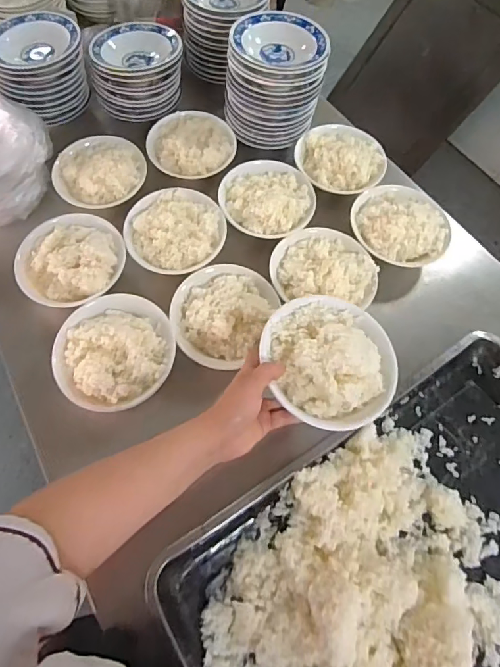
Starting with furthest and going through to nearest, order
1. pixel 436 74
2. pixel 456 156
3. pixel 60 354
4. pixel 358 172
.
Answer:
pixel 456 156 > pixel 436 74 > pixel 358 172 > pixel 60 354

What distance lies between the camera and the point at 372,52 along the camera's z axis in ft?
6.00

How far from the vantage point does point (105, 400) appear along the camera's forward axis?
646 mm

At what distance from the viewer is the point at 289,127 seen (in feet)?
2.70

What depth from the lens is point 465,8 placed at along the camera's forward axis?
152.4 cm

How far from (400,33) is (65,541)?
2083 millimetres

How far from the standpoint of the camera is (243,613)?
617mm

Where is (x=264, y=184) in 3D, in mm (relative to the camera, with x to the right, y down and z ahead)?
(26, -280, 804)

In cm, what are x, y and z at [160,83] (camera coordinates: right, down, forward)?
(-18.0, -50.5, 82.4)

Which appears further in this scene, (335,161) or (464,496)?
(335,161)

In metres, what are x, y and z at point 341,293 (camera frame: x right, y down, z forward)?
(0.143, -0.073, 0.734)

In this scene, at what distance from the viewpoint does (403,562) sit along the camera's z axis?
0.66 meters

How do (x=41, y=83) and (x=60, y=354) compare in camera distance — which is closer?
(x=60, y=354)

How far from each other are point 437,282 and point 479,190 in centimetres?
152.0

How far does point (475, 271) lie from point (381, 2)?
219.7cm

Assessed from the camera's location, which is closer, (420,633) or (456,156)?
(420,633)

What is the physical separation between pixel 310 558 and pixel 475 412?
1.083ft

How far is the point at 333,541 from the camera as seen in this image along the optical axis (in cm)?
63.4

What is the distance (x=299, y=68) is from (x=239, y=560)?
74.4cm

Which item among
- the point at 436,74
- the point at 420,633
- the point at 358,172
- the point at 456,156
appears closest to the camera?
the point at 420,633

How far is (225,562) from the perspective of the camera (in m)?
0.65

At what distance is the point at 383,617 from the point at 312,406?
0.762 ft

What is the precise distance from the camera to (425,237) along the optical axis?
2.553 feet
